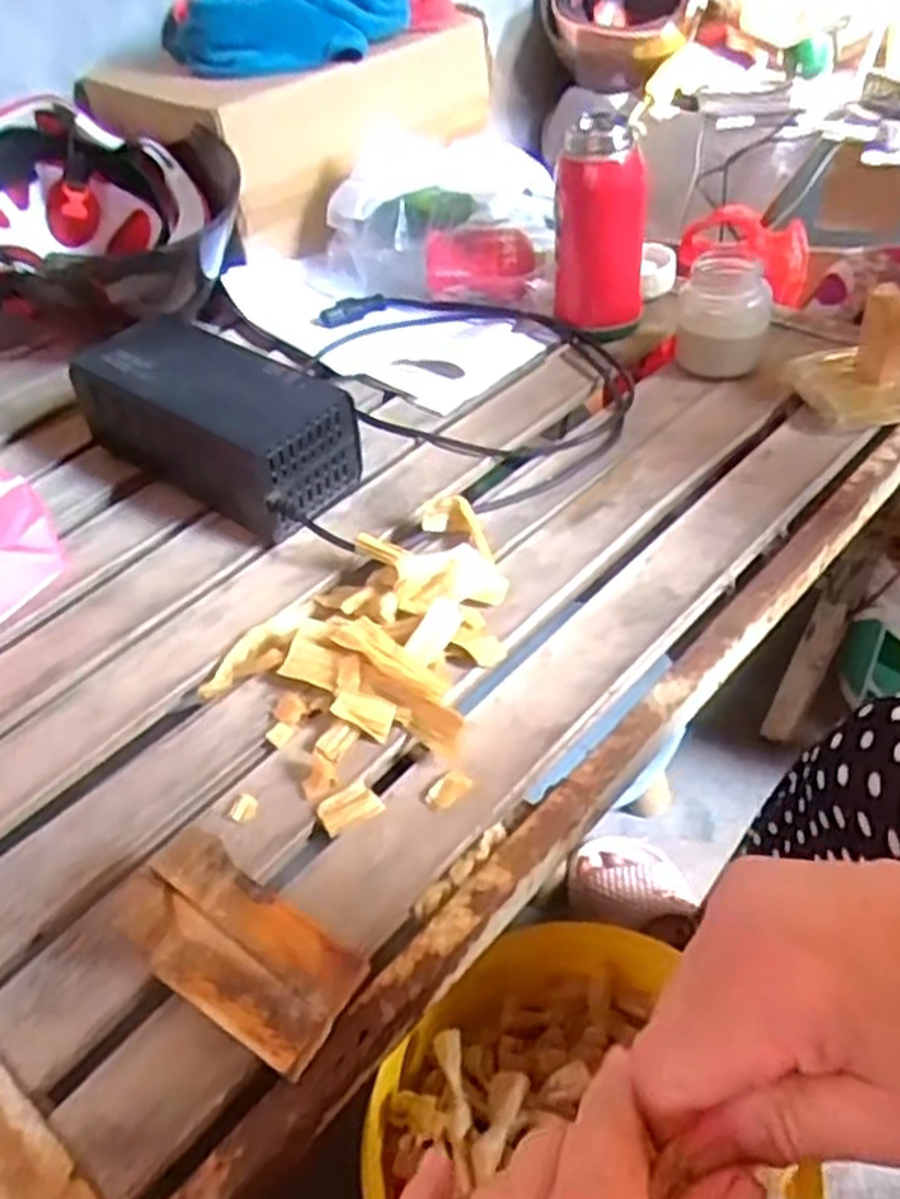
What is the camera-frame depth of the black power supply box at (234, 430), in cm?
74.1
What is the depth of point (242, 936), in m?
0.42
